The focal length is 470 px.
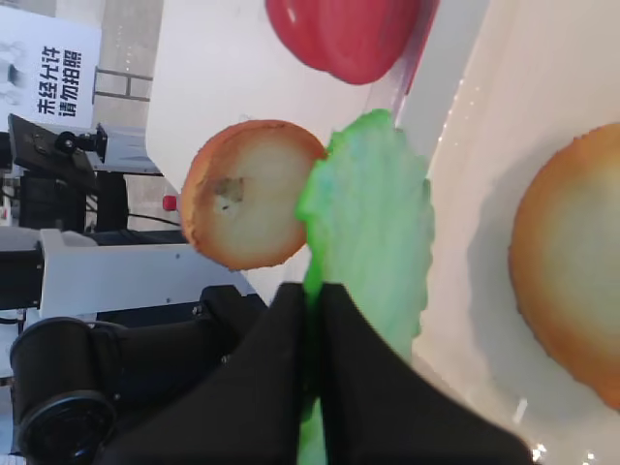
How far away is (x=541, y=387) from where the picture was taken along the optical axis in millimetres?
201

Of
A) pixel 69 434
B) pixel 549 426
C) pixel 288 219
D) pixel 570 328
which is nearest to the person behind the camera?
pixel 570 328

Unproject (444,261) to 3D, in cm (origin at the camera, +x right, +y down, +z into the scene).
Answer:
(6.7, 2.2, 24.2)

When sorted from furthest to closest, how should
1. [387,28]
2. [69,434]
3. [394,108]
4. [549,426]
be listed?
[69,434]
[394,108]
[387,28]
[549,426]

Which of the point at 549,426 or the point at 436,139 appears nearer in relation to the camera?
the point at 549,426

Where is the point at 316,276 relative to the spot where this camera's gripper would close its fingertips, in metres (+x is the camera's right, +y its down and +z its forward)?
(0.001, -0.010, -0.005)

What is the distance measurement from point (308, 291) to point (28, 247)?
0.826 meters

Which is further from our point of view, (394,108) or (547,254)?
(394,108)

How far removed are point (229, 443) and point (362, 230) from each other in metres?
0.092

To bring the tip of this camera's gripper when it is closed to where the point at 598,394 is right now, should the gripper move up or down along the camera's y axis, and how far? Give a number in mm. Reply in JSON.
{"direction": "down", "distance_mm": 37}

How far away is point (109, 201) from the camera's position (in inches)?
84.91

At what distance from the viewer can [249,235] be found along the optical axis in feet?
0.906

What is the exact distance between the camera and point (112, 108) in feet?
7.719

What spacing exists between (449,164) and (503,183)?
0.032m

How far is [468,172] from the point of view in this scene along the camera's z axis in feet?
0.756

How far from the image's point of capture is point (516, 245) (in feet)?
0.631

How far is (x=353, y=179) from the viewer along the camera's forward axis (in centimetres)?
13.6

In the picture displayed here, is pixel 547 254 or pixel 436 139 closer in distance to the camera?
pixel 547 254

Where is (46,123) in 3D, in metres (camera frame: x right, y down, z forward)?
(-1.177, -0.417, 2.112)

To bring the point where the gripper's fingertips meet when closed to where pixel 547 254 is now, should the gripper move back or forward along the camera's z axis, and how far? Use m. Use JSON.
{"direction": "forward", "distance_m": 0.060}

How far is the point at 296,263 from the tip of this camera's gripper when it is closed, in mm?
227

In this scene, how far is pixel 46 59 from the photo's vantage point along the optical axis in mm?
2040

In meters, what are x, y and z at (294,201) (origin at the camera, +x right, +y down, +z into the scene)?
(-0.011, -0.010, 0.282)

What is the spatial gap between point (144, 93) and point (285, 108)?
2.284 meters

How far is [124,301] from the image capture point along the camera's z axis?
862 millimetres

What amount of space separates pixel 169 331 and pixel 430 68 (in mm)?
304

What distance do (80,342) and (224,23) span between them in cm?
30.2
